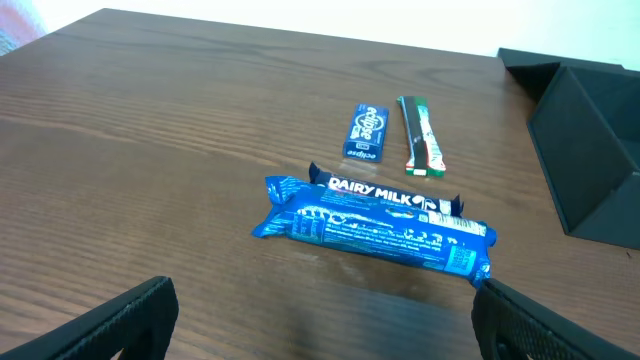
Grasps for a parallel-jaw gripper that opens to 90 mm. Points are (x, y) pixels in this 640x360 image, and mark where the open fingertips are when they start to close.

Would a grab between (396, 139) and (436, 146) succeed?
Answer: Yes

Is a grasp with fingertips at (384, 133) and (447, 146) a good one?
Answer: No

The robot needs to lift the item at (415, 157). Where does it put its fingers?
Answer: [[393, 118], [431, 120]]

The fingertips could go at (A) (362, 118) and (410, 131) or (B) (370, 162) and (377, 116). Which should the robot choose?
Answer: B

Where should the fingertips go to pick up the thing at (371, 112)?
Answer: [[340, 132], [393, 141]]

